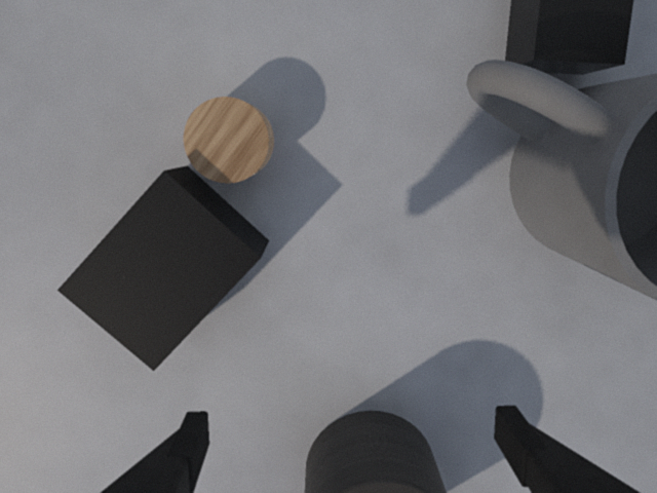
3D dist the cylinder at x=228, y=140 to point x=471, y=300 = 5 inches
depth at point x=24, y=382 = 9 inches
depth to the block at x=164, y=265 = 8 inches
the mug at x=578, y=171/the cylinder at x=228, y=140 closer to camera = the mug
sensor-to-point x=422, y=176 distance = 9 inches
